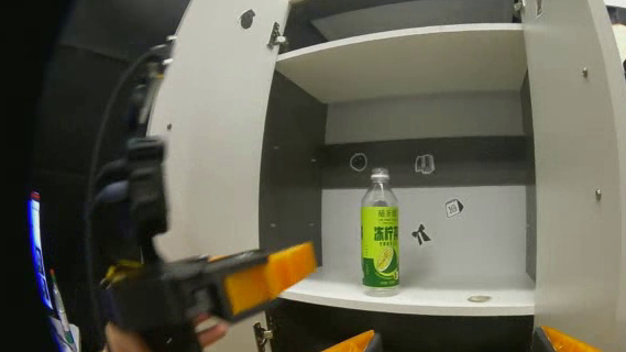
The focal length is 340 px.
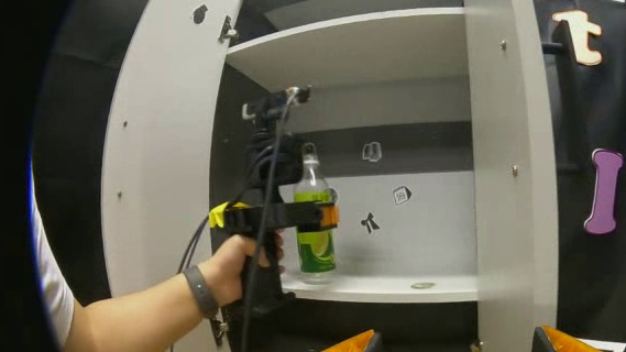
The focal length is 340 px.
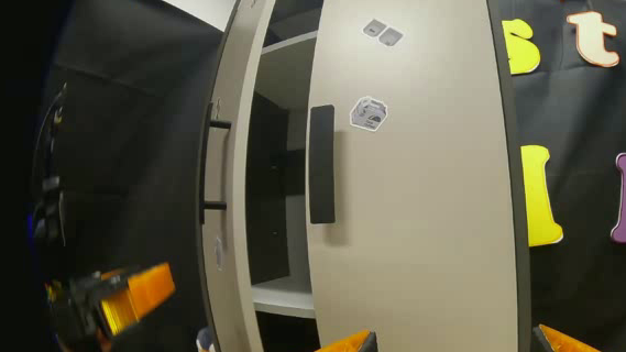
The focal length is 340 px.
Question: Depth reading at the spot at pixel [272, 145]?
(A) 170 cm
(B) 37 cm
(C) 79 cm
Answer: (C) 79 cm

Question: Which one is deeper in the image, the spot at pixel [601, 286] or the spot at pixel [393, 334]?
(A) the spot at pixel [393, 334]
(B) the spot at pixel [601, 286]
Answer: (B) the spot at pixel [601, 286]

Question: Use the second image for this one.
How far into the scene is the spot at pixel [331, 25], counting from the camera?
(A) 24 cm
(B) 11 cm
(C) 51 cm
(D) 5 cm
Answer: (C) 51 cm

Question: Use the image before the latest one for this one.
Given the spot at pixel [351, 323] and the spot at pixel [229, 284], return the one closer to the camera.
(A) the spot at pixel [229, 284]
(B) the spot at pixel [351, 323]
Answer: (A) the spot at pixel [229, 284]

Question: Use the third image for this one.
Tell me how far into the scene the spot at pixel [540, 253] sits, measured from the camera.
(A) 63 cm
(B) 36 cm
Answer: (A) 63 cm

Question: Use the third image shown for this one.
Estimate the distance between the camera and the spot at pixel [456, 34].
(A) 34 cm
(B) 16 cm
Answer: (A) 34 cm

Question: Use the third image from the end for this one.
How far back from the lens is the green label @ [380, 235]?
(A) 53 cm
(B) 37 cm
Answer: (A) 53 cm

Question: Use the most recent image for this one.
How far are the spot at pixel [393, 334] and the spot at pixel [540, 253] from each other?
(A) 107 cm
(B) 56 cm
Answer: (B) 56 cm

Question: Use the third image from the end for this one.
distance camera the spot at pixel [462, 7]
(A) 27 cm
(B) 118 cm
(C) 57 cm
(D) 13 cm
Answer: (C) 57 cm

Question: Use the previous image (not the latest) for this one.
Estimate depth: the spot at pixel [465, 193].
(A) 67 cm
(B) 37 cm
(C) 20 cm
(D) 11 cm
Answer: (A) 67 cm

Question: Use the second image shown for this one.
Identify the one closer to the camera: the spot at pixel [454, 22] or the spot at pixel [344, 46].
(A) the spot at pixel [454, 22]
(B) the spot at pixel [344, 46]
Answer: (A) the spot at pixel [454, 22]

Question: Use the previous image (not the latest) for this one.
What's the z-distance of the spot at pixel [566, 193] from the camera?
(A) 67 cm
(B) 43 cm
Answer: (A) 67 cm

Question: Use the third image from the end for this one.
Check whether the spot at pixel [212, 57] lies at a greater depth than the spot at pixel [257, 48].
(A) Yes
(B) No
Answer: (B) No

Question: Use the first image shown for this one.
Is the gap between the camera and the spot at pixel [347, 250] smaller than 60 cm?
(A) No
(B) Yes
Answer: (A) No

